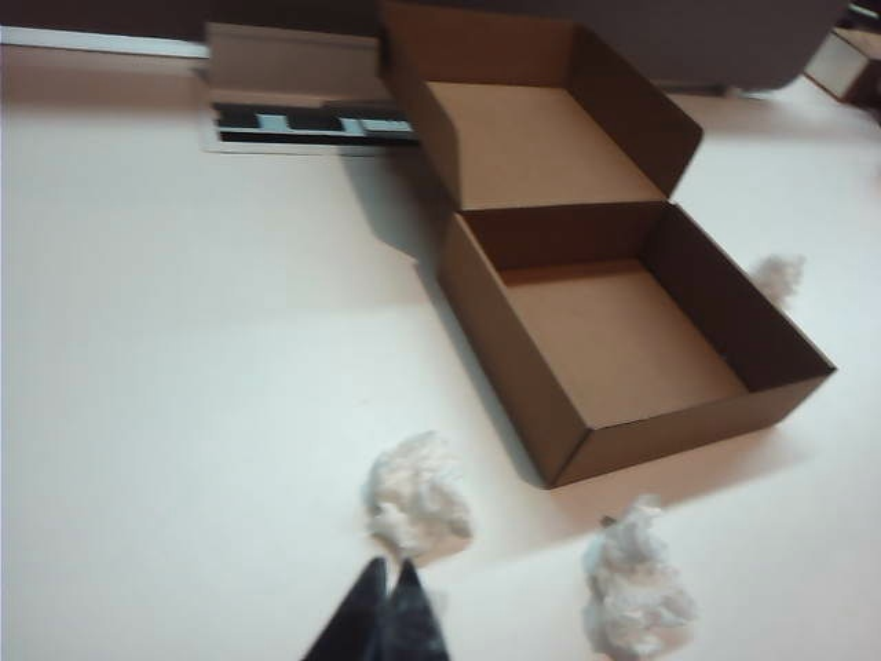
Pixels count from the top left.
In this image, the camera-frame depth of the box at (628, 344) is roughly 469 mm.
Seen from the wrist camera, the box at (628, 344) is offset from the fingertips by 138 mm right.
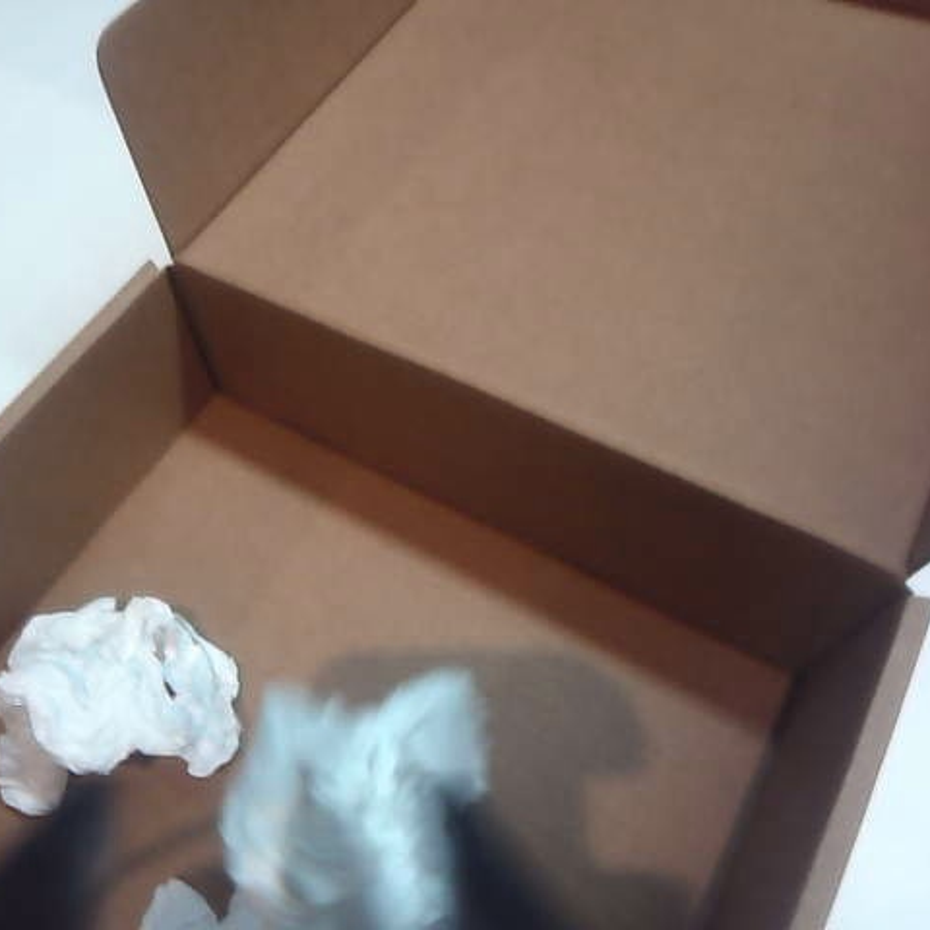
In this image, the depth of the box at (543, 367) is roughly 211 mm.
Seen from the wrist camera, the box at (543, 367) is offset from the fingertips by 51 mm right.
